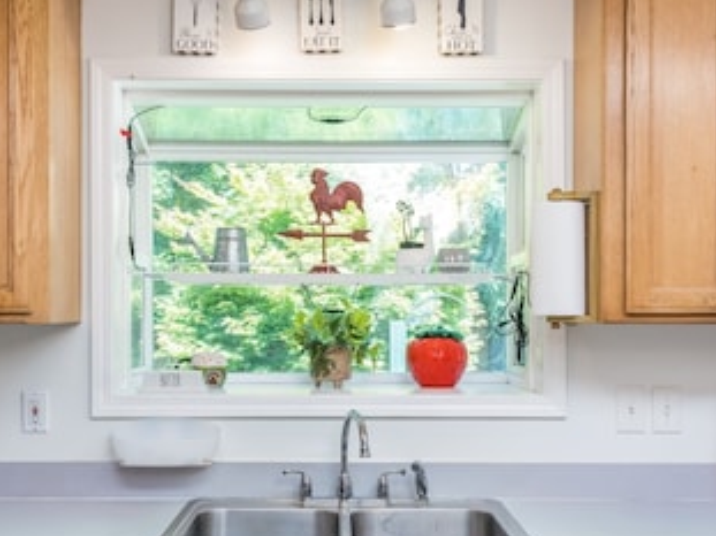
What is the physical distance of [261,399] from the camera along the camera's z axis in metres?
2.44

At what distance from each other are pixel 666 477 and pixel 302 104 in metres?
1.44

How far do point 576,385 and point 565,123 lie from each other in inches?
27.8

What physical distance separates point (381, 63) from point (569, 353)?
3.05 feet

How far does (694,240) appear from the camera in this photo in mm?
2148

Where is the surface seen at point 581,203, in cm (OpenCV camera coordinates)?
(56, -16, 228)

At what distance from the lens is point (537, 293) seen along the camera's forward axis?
2289 mm

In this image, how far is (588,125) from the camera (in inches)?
91.8

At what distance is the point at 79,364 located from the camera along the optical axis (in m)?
2.43

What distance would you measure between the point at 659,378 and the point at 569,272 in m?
0.45

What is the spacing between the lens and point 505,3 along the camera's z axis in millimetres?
2503

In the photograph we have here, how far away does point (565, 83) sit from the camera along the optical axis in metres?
2.48

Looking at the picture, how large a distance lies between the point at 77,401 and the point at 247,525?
574 mm

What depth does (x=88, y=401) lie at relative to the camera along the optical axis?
2.42 meters

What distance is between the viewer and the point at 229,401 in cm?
243

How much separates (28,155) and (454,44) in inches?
43.9

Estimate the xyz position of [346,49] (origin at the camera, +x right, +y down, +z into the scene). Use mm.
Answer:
(-31, -579, 2476)

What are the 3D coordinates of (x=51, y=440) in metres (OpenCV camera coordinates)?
(-0.82, 0.46, 2.41)
